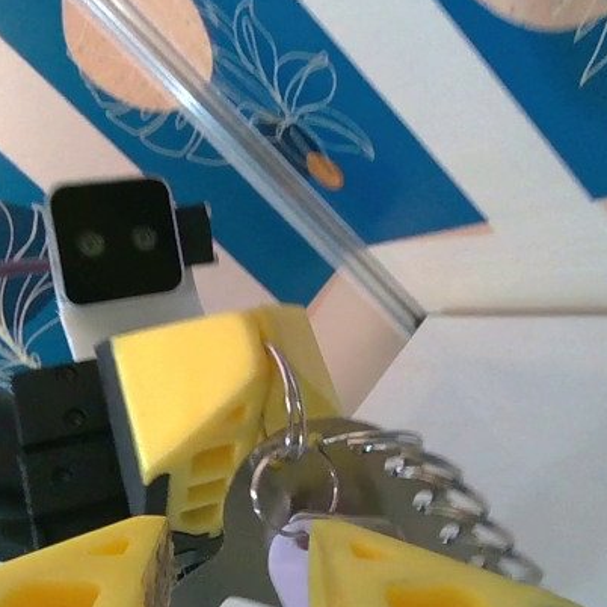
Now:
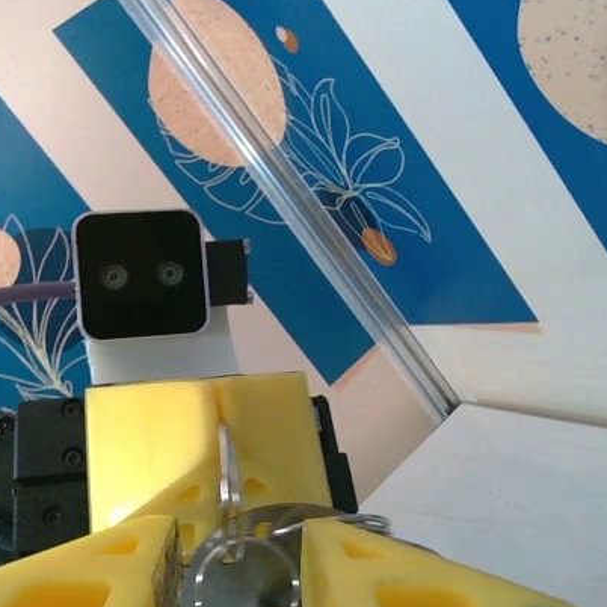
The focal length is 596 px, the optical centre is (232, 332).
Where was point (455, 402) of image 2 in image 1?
[421, 315]
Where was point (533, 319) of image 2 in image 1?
[483, 220]
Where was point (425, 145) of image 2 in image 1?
[353, 57]
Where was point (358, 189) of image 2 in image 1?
[295, 114]
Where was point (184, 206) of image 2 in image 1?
[126, 160]
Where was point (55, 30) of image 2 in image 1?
out of view
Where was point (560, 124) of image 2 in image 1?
[483, 13]
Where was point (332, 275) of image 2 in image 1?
[284, 208]
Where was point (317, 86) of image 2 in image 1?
[237, 11]
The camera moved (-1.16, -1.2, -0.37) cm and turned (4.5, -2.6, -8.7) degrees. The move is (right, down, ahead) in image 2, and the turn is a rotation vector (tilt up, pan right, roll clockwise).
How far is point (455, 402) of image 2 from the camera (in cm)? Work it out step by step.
Same point in image 1: (421, 315)
Lens distortion: small
With the camera's turn undone = (421, 315) rotated by (-4.5, 2.6, 8.7) degrees = (449, 393)
Parallax in y = 393 - 402 = -9 px, too small to triangulate
Estimated depth ≈ 88.9 cm
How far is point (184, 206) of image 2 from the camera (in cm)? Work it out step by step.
Same point in image 1: (126, 160)
Lens distortion: small
With the camera's turn undone = (126, 160) rotated by (-4.5, 2.6, 8.7) degrees = (178, 199)
Parallax in y = 199 - 206 = -7 px, too small to triangulate
Estimated depth ≈ 81.7 cm
